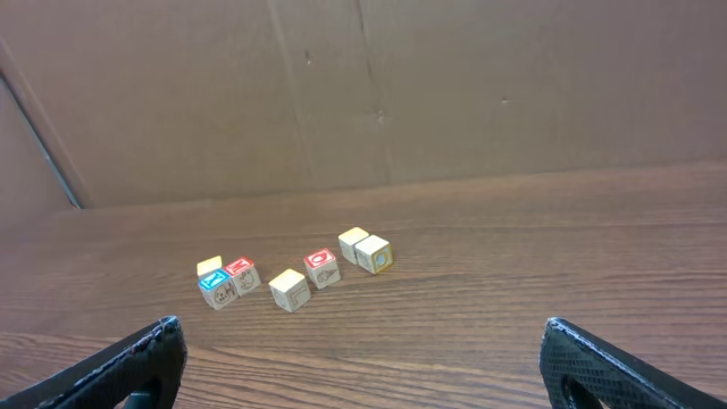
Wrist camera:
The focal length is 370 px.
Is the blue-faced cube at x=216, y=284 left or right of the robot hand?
left
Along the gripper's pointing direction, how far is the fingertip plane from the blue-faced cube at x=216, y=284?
10.6 in
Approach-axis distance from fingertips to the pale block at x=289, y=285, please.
9.6 in
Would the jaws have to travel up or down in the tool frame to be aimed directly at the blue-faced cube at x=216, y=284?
down
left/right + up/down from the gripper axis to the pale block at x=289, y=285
3.0 in left / 6.7 in down
